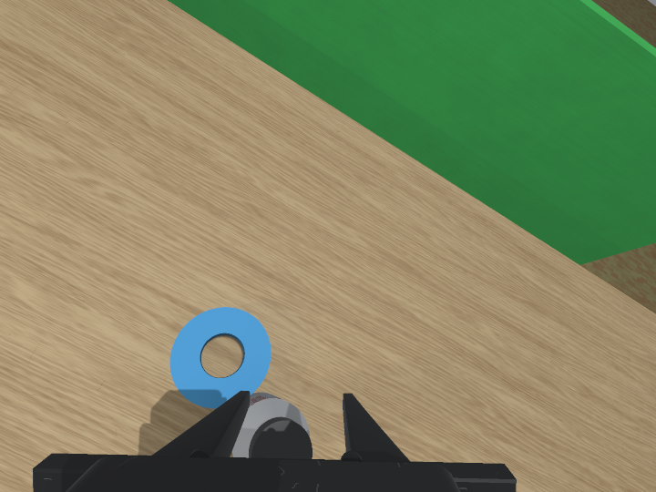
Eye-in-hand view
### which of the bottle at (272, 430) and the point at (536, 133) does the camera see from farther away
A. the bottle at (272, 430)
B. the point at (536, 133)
B. the point at (536, 133)

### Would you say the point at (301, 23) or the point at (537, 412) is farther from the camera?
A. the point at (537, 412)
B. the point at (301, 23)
B. the point at (301, 23)

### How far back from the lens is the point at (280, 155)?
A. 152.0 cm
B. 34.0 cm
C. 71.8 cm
B. 34.0 cm

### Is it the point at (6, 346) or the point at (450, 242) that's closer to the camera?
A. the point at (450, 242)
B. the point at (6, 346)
B. the point at (6, 346)

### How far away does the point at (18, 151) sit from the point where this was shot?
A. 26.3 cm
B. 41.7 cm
A. 26.3 cm

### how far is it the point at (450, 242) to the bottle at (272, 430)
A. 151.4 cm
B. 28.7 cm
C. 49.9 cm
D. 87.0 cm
B. 28.7 cm

